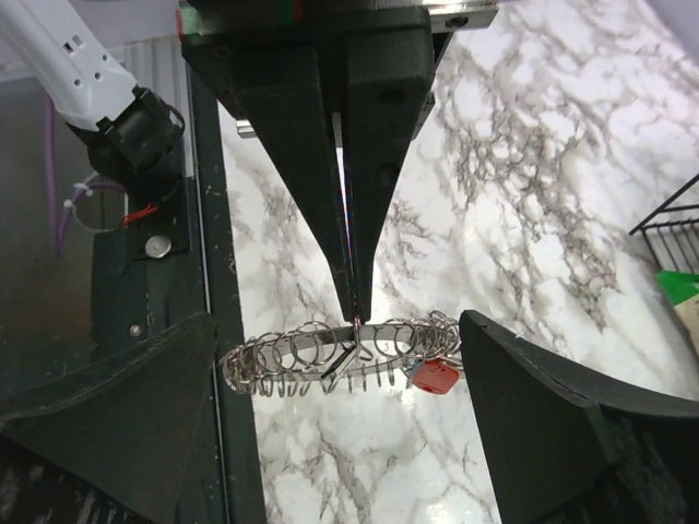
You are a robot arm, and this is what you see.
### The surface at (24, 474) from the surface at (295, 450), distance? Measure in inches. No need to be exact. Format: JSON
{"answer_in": 15}

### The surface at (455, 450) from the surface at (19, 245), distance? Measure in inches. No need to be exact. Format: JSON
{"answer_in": 22}

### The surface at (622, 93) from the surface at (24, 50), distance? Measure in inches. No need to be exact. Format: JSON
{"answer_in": 28}

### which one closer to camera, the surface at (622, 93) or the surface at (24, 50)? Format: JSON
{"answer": "surface at (24, 50)"}

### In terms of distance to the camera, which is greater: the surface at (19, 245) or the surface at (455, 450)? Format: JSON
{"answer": "surface at (19, 245)"}

